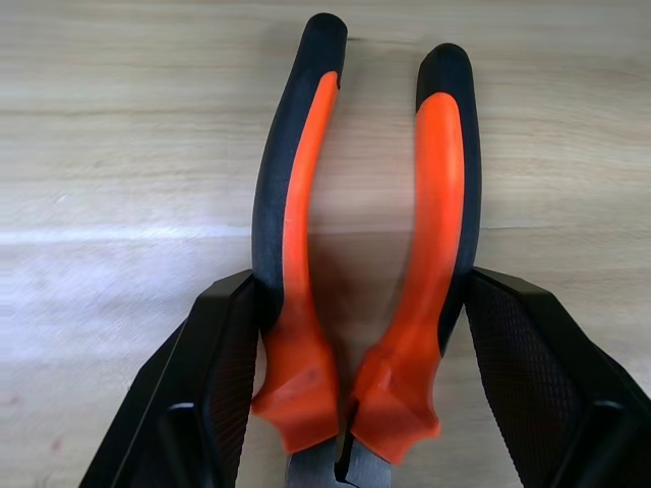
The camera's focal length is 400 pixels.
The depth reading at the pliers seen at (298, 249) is 9.3 cm.
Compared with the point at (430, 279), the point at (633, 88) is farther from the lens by 2.8 cm.
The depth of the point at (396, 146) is 11.2 cm.
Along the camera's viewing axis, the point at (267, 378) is 9.0 cm out.
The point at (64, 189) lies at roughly 10.4 cm from the camera.
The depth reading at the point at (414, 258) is 10.2 cm.
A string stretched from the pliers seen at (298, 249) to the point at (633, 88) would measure 11.6 cm.
